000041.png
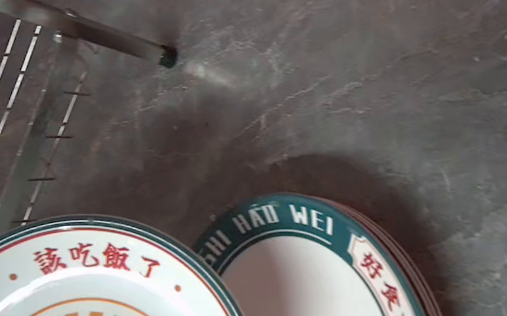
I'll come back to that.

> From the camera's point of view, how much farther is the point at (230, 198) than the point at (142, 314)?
Approximately 3.2 in.
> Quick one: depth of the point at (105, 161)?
Approximately 16.8 in.
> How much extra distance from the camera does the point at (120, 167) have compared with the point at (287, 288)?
Approximately 6.4 in.
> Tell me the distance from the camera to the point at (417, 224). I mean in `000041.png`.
Approximately 9.0 in.
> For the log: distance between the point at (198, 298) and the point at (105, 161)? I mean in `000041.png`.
Approximately 9.2 in.
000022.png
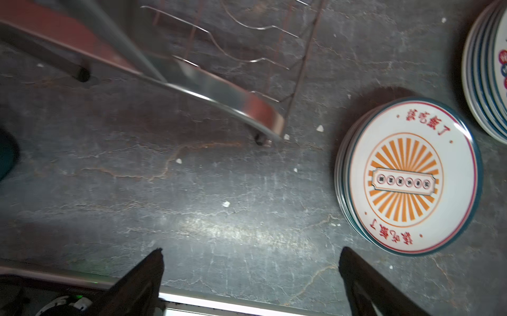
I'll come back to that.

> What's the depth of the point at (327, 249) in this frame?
Approximately 9.7 in.
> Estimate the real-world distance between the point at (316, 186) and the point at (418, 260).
Approximately 7.5 in.
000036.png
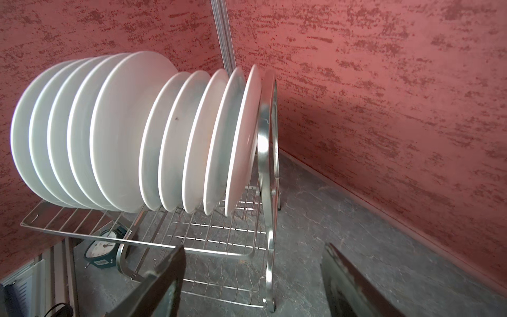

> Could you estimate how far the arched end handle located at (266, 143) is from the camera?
Approximately 6.9 in.
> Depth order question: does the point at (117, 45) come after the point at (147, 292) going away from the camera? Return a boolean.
True
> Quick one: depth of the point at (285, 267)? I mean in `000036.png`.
Approximately 17.4 in.
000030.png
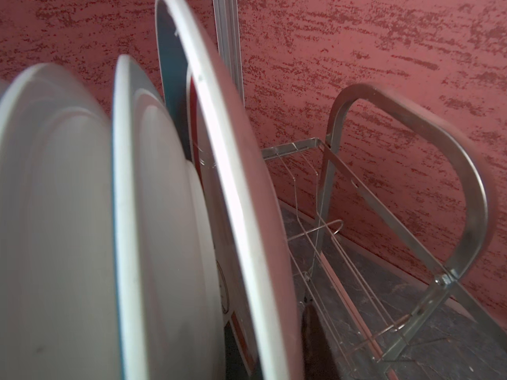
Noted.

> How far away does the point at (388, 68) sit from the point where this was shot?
Approximately 14.1 in.
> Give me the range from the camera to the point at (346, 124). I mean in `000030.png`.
Approximately 18.0 in.
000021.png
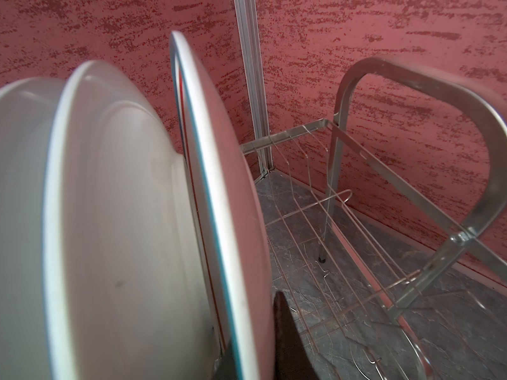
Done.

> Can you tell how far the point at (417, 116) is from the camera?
Approximately 13.9 in.
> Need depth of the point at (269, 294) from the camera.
Approximately 2.8 in.
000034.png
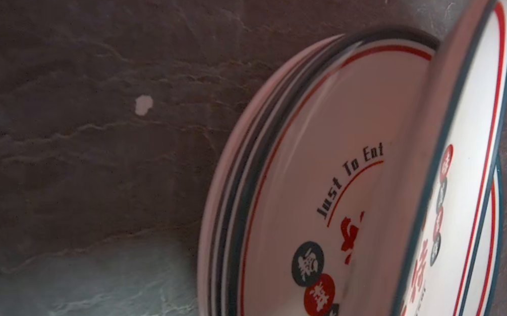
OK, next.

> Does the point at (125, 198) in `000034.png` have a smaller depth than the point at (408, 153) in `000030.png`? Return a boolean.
True
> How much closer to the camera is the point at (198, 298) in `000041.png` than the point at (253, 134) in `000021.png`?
17.3 in.
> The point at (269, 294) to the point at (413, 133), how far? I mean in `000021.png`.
Approximately 17.0 in.
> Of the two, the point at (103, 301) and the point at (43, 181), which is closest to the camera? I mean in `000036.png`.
The point at (43, 181).
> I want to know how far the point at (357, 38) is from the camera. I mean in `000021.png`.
Approximately 13.8 in.
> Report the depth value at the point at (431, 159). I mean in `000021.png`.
Approximately 14.8 in.
